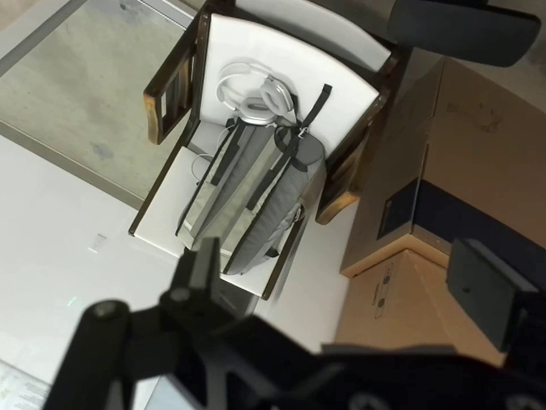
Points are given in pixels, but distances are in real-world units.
[INFO] pixel (x=400, y=241) to pixel (x=187, y=97) dist: 0.707 metres.
[INFO] point-to-point distance pixel (x=0, y=334)–pixel (x=534, y=384): 2.958 metres.
[INFO] depth offset pixel (x=0, y=334) relative to pixel (x=437, y=123): 1.179 metres.
[INFO] how much farther pixel (x=268, y=64) is than pixel (x=534, y=384): 0.955 metres.
[INFO] pixel (x=400, y=241) z distance from camera: 1.075 metres.
[INFO] pixel (x=187, y=97) distance to camera: 1.190 metres.
